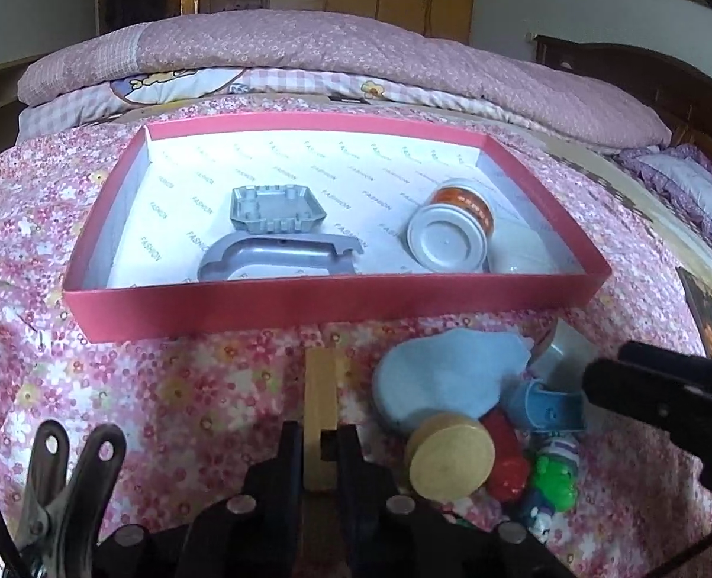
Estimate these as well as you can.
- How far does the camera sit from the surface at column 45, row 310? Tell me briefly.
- It's roughly 129 mm from the lens.
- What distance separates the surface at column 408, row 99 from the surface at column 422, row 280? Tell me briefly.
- approx 725 mm
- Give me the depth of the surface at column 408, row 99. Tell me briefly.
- 724 mm or so.
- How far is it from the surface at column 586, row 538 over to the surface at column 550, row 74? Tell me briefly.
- About 1266 mm.
